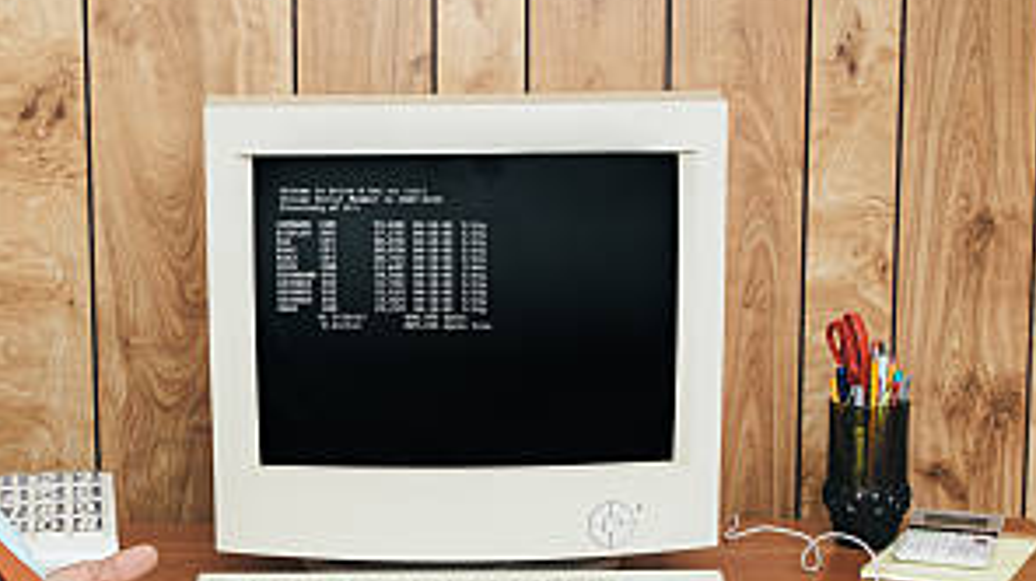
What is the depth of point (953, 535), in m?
2.002
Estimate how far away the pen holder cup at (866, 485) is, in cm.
199.3
